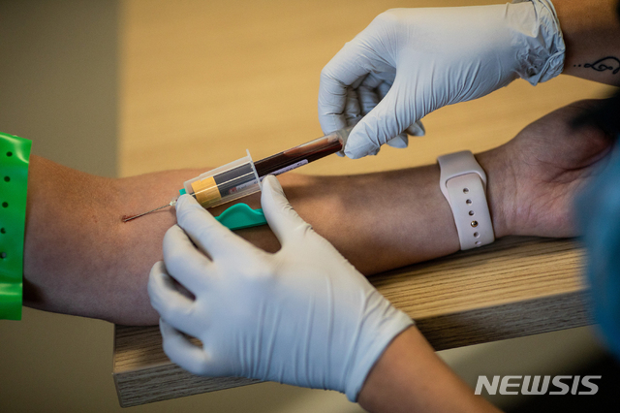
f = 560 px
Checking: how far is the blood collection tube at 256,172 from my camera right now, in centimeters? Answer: 35 centimeters
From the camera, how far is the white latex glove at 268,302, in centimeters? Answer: 29 centimeters
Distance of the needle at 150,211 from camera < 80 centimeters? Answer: Yes
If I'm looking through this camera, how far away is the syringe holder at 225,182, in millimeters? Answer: 344 millimeters
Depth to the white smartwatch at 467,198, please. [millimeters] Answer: 366 millimeters
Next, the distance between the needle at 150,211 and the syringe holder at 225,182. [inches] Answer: 2 inches
